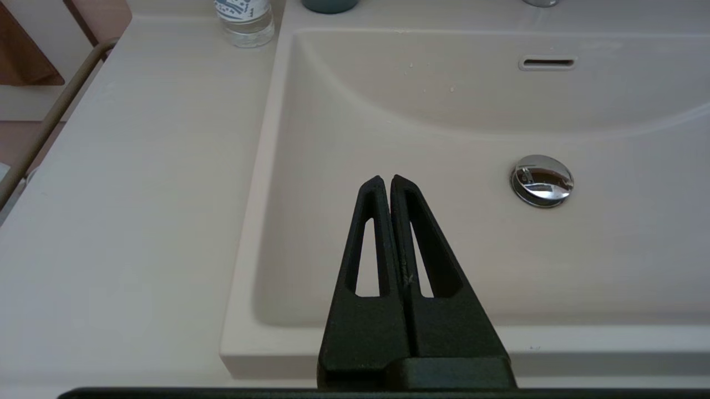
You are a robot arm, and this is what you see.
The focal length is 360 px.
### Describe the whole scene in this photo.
A dark gripper with two tapered, slotted fingers points over a pale rectangular sink with a shiny metal drain plug and a small overflow slot. A smooth light counter extends to the left, with a clear labelled container near the top. Part of a dark greenish object and a bit of metal show at the top edge.

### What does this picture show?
It shows a dark two-fingered gripper held over a pale sink beside a light-coloured counter.

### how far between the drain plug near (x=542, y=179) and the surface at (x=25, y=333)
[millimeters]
515 millimetres

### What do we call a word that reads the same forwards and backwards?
A word that reads the same both ways is called a palindrome.

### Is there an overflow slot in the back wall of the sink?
Yes, there is.

